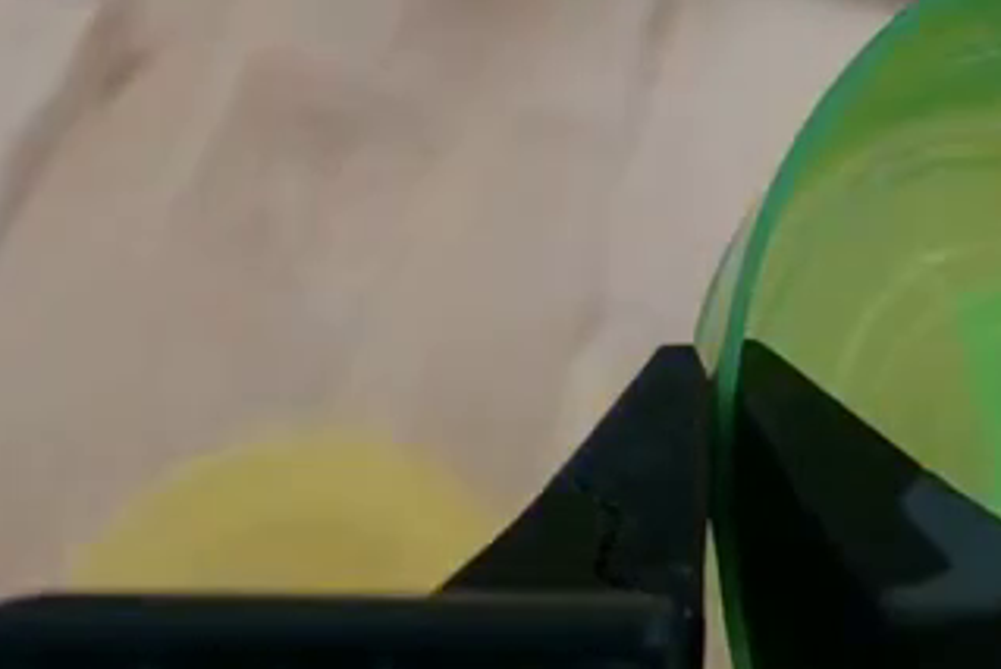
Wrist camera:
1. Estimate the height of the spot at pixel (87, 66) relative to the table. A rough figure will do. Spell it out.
zero centimetres
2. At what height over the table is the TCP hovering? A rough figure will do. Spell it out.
twenty-one centimetres
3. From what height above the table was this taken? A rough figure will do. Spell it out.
thirty-one centimetres
